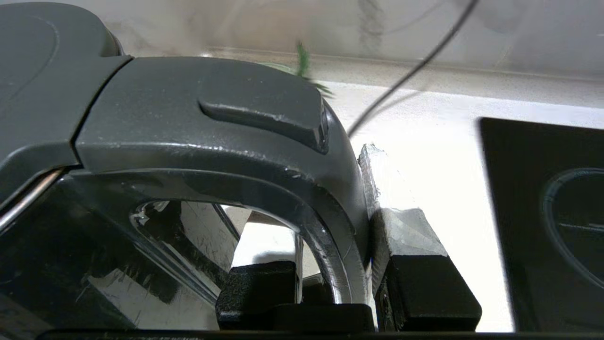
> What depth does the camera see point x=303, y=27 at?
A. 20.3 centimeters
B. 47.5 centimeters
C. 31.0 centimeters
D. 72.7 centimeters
B
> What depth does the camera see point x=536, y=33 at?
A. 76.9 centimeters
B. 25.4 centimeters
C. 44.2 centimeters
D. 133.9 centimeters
C
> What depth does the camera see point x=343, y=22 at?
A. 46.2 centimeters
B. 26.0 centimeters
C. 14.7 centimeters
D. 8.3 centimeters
A
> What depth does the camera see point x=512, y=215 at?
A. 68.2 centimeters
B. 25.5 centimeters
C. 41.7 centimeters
C
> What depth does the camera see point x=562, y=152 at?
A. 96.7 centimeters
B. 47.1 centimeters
B
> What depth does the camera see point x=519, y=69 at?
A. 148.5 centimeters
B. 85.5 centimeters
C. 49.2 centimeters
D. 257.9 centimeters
C
